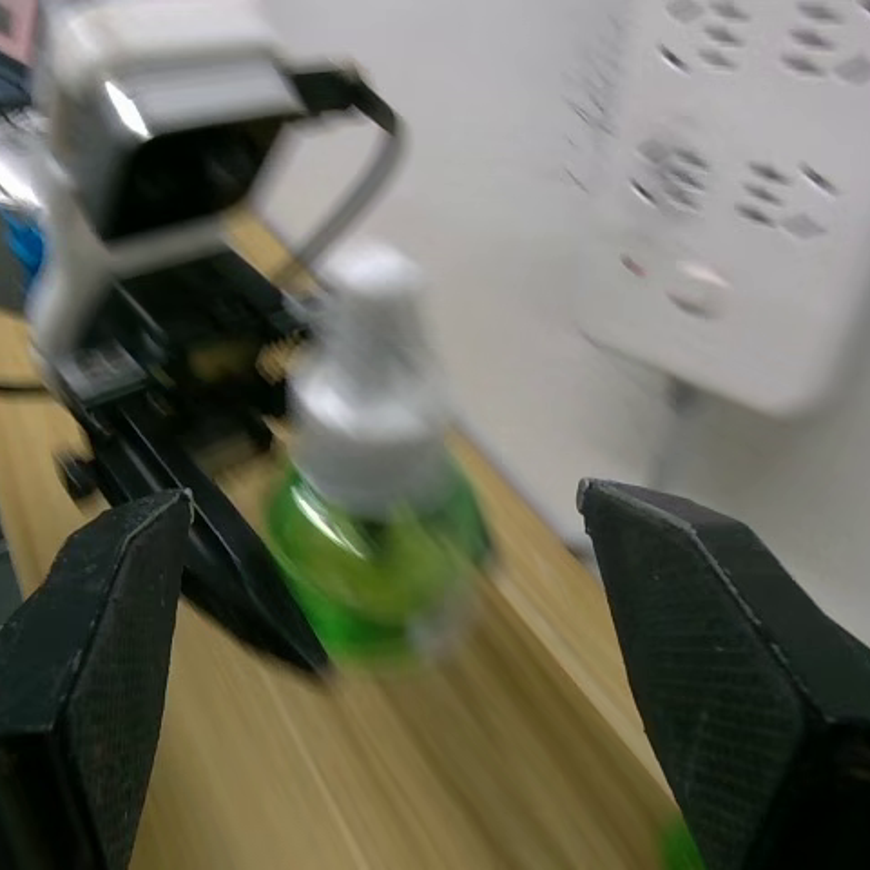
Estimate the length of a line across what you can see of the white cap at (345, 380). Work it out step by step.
True size ≈ 2.7 cm
Endpoints: (290, 384), (440, 375)
Size in pixels = √((440 − 290)² + (384 − 375)²) = 150 px
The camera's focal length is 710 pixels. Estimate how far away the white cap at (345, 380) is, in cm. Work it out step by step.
Distance = focal length × true size / size in pixels = 710 × 2.7 / 150 = 12.8 cm
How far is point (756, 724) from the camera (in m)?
0.06
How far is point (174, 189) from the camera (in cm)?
16.1
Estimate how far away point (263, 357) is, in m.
0.20
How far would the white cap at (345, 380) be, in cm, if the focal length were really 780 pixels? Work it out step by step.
Distance = focal length × true size / size in pixels = 780 × 2.7 / 150 = 14.0 cm
